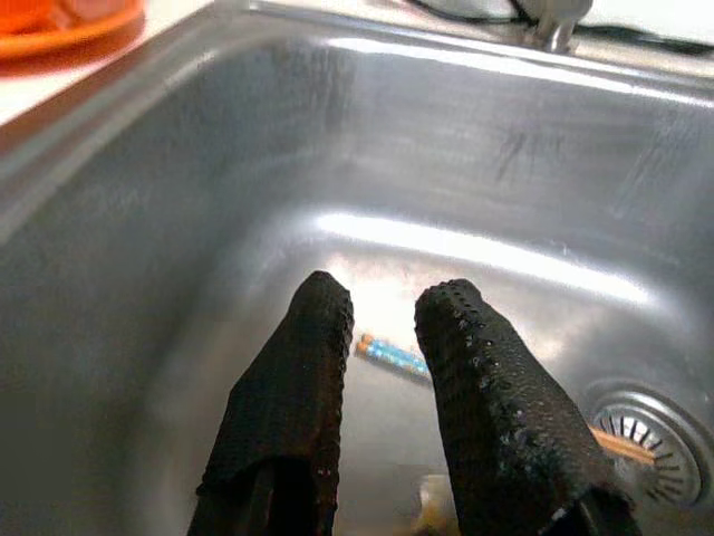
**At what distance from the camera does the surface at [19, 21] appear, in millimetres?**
225 mm

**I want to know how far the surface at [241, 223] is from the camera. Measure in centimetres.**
34.9 cm

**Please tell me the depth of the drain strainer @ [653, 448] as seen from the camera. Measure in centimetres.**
33.8 cm

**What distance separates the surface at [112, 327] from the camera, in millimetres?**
218 mm

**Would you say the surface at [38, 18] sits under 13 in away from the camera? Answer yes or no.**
yes

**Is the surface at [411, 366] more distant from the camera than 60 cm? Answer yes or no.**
no

